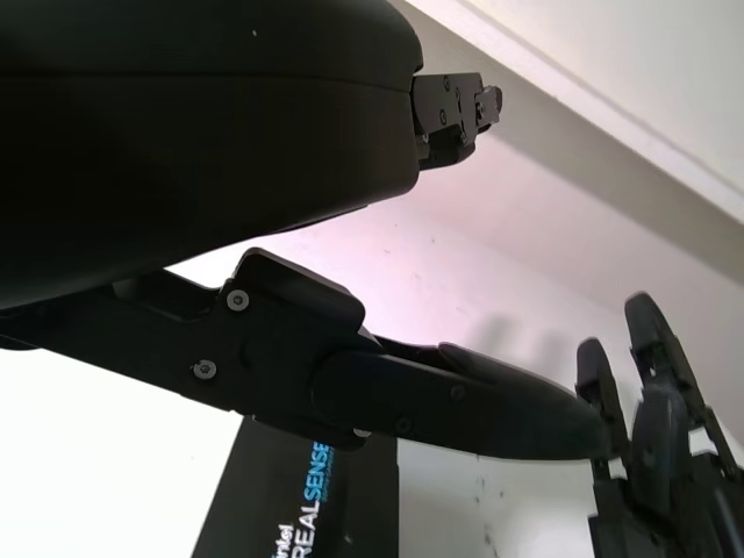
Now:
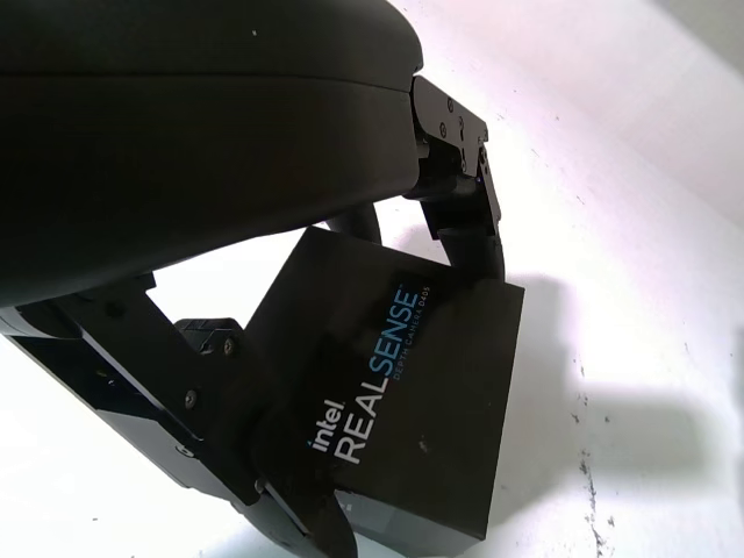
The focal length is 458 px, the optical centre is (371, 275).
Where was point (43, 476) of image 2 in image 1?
out of view
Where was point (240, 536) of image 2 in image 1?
out of view
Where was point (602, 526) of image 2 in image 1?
out of view
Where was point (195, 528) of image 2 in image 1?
out of view
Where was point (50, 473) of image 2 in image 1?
out of view
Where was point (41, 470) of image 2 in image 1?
out of view
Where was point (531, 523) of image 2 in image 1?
out of view
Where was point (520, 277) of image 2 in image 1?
hidden
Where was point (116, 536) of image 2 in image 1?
out of view
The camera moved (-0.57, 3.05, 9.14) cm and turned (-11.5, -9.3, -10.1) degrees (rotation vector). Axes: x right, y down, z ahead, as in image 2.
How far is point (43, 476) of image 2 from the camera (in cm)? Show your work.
In image 1: out of view, so can't triangulate
Estimated depth ≈ 15.3 cm
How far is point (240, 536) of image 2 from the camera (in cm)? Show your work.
In image 1: out of view, so can't triangulate
Estimated depth ≈ 16.7 cm
